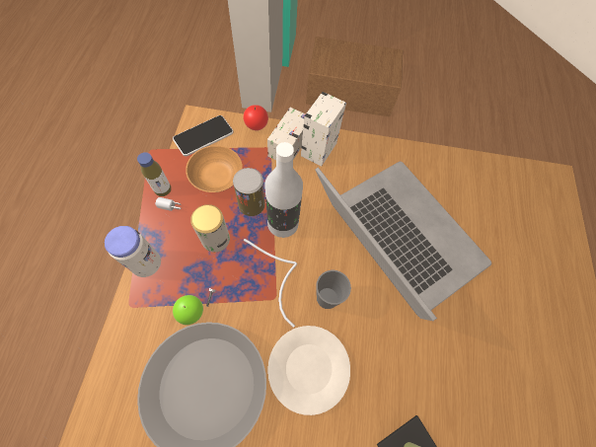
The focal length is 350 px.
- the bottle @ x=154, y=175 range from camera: 81 centimeters
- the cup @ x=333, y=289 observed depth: 81 centimeters
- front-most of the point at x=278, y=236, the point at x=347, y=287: the point at x=347, y=287
